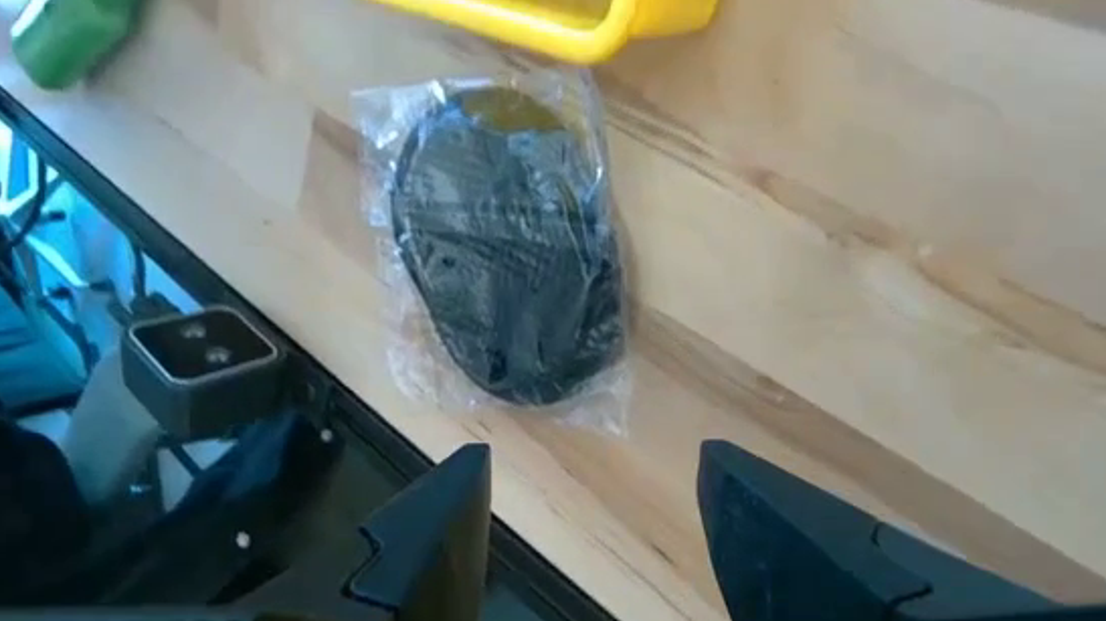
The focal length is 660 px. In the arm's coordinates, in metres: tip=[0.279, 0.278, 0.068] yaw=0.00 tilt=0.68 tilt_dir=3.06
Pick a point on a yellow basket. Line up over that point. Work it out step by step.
Yellow basket: pixel (573, 35)
Spot straight below the gripper: (767, 359)
Gap right in the image ≈ -0.020 m
Gap up in the image ≈ 0.069 m
Image right, in the arm's axes = (cos(yaw), sin(yaw)) = (cos(0.00), sin(0.00)) = (1.000, 0.000)
Image up, in the arm's axes = (-sin(yaw), cos(yaw)) = (0.000, 1.000)
Move = gap right * image right + gap up * image up = -0.020 * (1.000, 0.000) + 0.069 * (0.000, 1.000) = (-0.020, 0.069) m
New position = tip + move = (0.279, 0.278) + (-0.020, 0.069) = (0.259, 0.347) m
Distance to move = sqrt((-0.020)^2 + 0.069^2) = 0.072 m
Lined up already (within 0.02 m)? 0.072 >= 0.02, so no
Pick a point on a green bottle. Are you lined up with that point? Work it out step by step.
Green bottle: pixel (73, 25)
Spot straight below the gripper: (767, 359)
Gap right in the image ≈ -0.315 m
Gap up in the image ≈ 0.102 m
Image right, in the arm's axes = (cos(yaw), sin(yaw)) = (cos(0.00), sin(0.00)) = (1.000, 0.000)
Image up, in the arm's axes = (-sin(yaw), cos(yaw)) = (0.000, 1.000)
Move = gap right * image right + gap up * image up = -0.315 * (1.000, 0.000) + 0.102 * (0.000, 1.000) = (-0.315, 0.102) m
New position = tip + move = (0.279, 0.278) + (-0.315, 0.102) = (-0.036, 0.380) m
Distance to move = sqrt((-0.315)^2 + 0.102^2) = 0.331 m
Lined up (within 0.02 m)? 0.331 >= 0.02, so no
